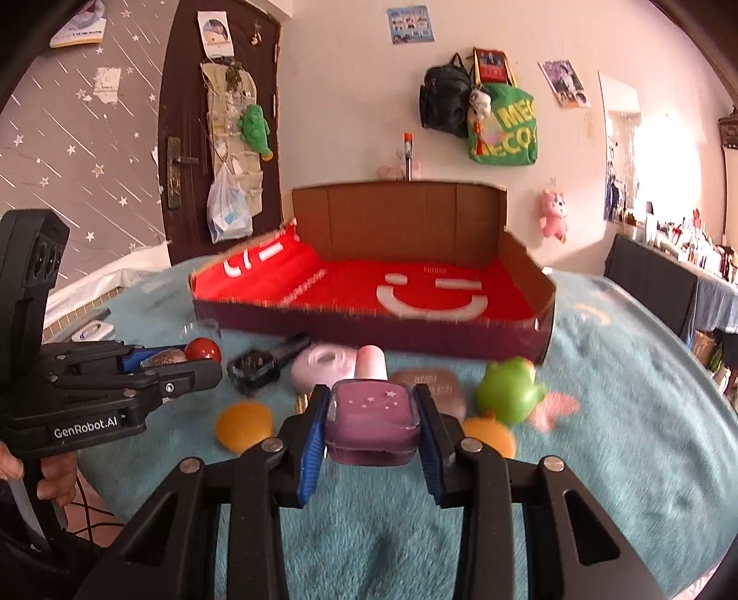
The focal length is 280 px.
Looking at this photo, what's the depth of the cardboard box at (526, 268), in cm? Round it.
25

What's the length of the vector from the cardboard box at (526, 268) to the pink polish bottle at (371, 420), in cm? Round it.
24

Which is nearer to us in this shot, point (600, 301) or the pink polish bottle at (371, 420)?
pink polish bottle at (371, 420)

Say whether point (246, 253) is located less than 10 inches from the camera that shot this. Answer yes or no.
no

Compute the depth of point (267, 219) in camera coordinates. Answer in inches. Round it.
52

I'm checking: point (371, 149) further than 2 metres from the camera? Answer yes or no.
no

